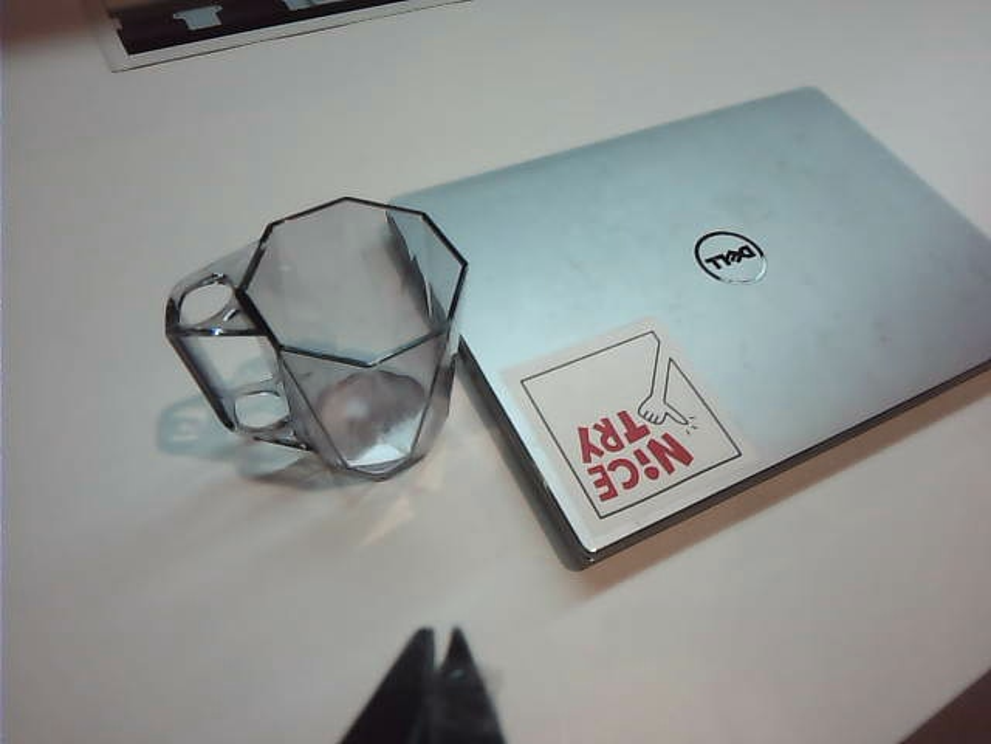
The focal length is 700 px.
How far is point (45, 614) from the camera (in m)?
0.28
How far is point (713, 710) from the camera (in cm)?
27.7
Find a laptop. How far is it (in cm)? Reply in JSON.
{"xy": [706, 295], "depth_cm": 37.5}
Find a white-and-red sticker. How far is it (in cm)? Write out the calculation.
Location: (630, 430)
Edges: (584, 344), (681, 506)
Span in pixels = sqrt((681 - 584)**2 + (506 - 344)**2) = 189 px
Physical span ~ 9.1 cm
Distance from the camera = focal length * physical span / span in pixels = 700 * 9.1 / 189 = 33.7 cm
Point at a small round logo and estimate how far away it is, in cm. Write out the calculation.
Location: (728, 256)
Edges: (696, 257), (765, 257)
Span in pixels = 765 - 696 = 69 px
Physical span ~ 4.0 cm
Distance from the camera = focal length * physical span / span in pixels = 700 * 4.0 / 69 = 40.6 cm
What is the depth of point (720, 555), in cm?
31.4
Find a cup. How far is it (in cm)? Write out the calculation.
Location: (338, 383)
Edges: (169, 297), (454, 357)
Span in pixels = sqrt((454 - 169)**2 + (357 - 297)**2) = 291 px
Physical span ~ 10.4 cm
Distance from the camera = focal length * physical span / span in pixels = 700 * 10.4 / 291 = 25.0 cm
